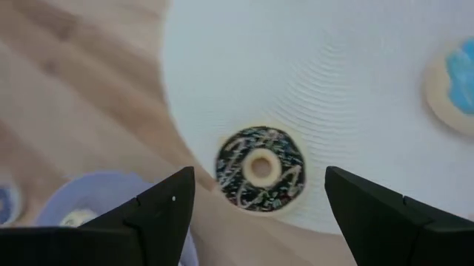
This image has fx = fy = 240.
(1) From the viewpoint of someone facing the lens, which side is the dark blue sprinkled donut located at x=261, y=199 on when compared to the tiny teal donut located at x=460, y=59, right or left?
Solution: right
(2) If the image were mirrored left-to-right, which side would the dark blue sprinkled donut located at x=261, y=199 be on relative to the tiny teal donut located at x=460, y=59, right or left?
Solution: right
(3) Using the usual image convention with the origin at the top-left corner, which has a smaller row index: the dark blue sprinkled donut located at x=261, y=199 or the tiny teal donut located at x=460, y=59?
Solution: the tiny teal donut
